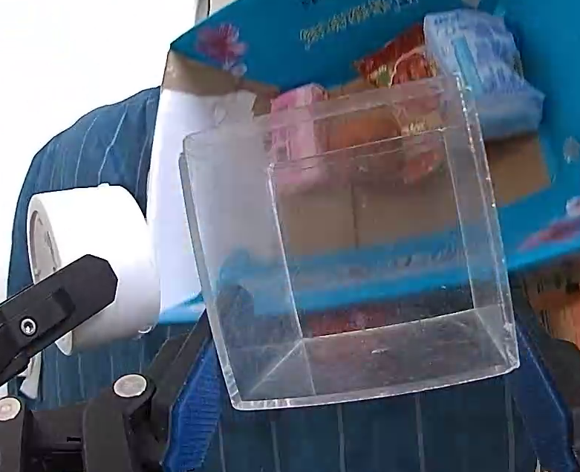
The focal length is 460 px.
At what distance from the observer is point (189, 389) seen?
0.09 meters

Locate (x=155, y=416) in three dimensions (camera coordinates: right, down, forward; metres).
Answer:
(-0.026, 0.034, 0.080)

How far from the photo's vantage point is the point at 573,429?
0.212 feet

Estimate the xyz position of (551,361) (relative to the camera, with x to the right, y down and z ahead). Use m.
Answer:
(0.052, 0.027, 0.080)

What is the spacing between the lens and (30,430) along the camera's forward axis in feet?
0.24

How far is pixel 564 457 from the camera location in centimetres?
6.5

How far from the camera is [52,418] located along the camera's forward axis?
8.0 cm

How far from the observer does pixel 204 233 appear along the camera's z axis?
0.330 ft

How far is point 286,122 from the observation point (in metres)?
0.10

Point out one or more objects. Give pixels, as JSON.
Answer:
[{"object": "clear plastic box", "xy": [351, 253]}, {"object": "white tub", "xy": [120, 233]}]

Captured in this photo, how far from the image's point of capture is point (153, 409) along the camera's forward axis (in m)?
0.08
